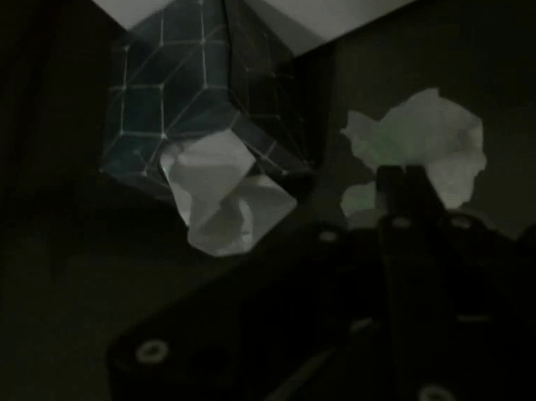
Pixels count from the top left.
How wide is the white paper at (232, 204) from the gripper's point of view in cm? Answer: About 8.8 centimeters
